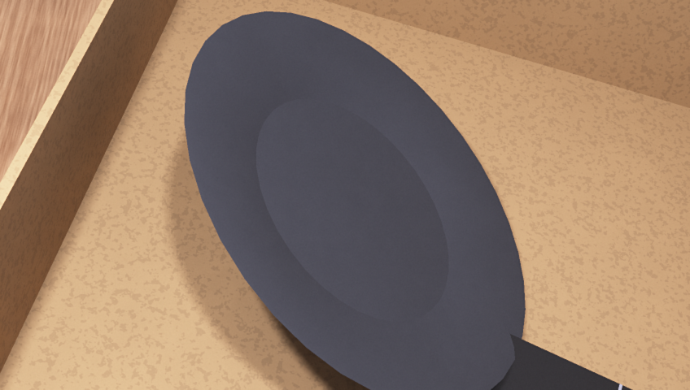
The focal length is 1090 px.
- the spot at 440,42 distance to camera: 29.5 inches
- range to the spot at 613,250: 25.9 inches
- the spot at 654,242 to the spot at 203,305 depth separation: 4.0 inches
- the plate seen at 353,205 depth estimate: 22.4 inches
